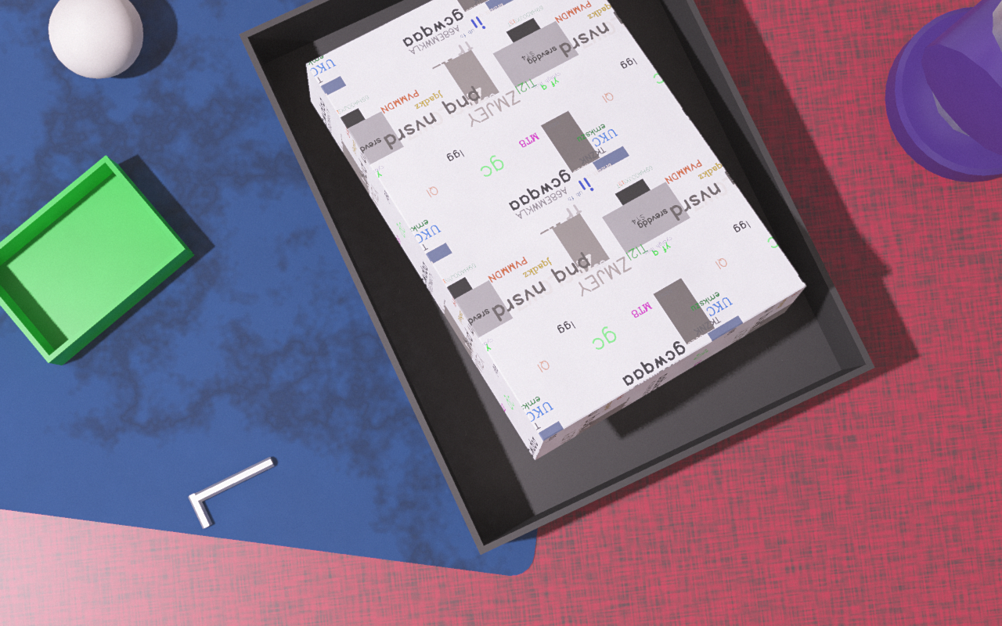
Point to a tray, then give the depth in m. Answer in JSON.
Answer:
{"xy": [85, 261], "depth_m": 1.079}

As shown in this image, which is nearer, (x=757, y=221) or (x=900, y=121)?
(x=757, y=221)

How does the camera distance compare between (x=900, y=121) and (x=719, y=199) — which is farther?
(x=900, y=121)

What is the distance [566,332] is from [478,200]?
0.346 feet

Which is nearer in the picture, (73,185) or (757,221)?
(757,221)

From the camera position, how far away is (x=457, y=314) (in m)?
0.946

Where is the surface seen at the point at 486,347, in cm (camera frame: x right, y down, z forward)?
(-0.9, 2.2, 92.1)

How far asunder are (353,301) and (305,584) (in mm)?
210

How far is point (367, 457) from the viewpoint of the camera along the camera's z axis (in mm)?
1069

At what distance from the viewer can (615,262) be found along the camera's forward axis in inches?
37.21

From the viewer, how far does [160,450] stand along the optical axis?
3.507ft

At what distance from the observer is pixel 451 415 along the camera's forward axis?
1.069 m

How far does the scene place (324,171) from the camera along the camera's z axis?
1.086 m

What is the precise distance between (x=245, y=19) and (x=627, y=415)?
1.357 feet

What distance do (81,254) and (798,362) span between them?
53.8cm

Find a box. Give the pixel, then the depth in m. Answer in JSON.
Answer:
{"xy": [551, 202], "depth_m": 0.955}

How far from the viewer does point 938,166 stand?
106.7 cm

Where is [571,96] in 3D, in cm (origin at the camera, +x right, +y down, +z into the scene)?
(4.8, -14.6, 98.0)

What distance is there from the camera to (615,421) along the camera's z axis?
1.069m
